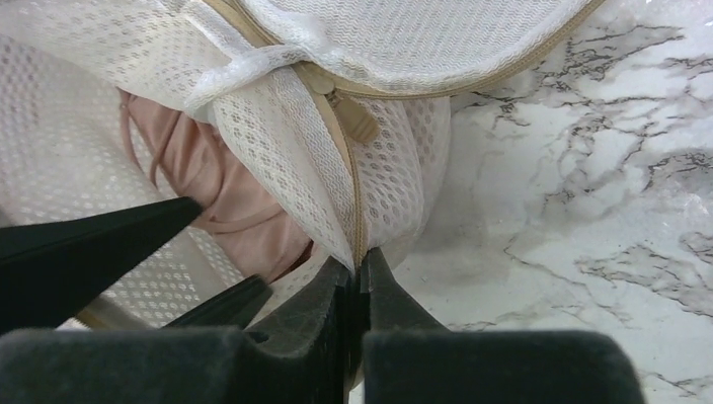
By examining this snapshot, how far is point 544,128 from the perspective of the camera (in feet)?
0.604

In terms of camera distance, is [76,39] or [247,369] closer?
[247,369]

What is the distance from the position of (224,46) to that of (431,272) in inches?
5.73

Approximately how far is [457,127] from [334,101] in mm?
77

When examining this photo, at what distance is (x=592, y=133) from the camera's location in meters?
0.176

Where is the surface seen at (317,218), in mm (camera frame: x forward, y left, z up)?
(128, 11, -5)

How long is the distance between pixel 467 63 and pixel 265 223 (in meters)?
0.110

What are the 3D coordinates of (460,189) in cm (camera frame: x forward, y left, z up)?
(20.8, -5.0, 0.6)

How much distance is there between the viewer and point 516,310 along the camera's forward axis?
0.690 feet

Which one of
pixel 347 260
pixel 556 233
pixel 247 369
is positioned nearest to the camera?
pixel 247 369

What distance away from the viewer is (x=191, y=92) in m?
0.140

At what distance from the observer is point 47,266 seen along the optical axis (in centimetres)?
13.1

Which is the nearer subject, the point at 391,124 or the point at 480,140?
the point at 391,124

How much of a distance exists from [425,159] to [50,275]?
135 mm

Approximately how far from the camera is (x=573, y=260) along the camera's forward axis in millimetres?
192

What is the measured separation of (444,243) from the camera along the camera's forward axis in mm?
219

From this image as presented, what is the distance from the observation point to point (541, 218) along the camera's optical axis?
0.194 metres

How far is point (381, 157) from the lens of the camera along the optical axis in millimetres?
156

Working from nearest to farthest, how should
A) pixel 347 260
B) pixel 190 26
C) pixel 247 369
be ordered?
pixel 247 369
pixel 347 260
pixel 190 26

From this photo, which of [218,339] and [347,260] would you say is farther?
[347,260]

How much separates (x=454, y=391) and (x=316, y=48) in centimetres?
12.4

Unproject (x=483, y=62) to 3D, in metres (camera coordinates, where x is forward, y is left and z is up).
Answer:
(0.135, -0.040, 0.044)

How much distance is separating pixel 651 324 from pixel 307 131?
0.554 feet
